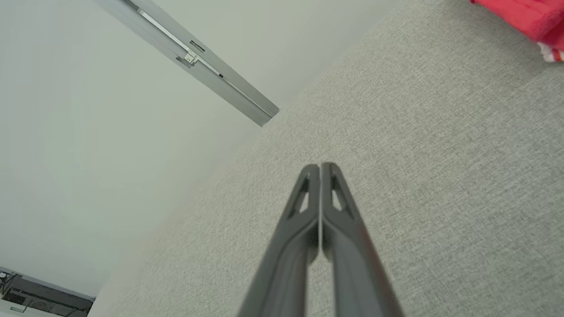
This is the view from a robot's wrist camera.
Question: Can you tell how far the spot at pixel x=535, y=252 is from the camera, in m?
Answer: 0.131 meters

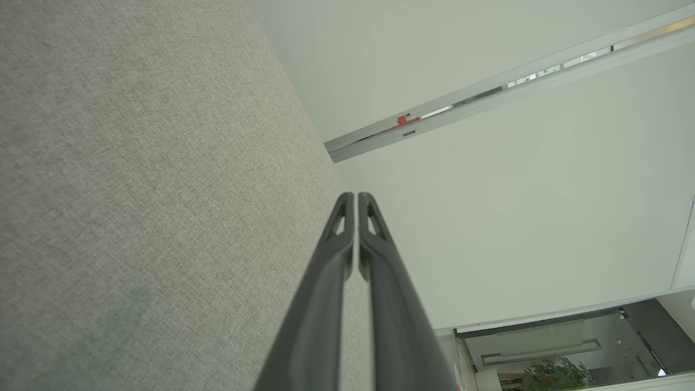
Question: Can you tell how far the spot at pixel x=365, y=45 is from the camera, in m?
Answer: 0.641 meters

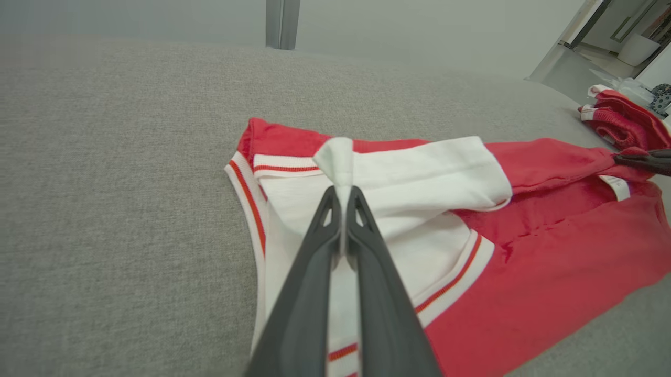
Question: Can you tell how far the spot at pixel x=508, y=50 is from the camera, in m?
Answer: 0.871 meters

